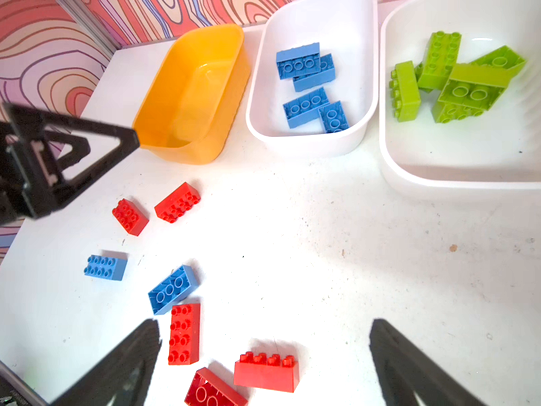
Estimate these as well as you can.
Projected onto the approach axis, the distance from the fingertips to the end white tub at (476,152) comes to 19.2cm.
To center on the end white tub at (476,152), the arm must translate right.
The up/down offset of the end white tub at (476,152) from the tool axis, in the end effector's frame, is 1.8cm up.
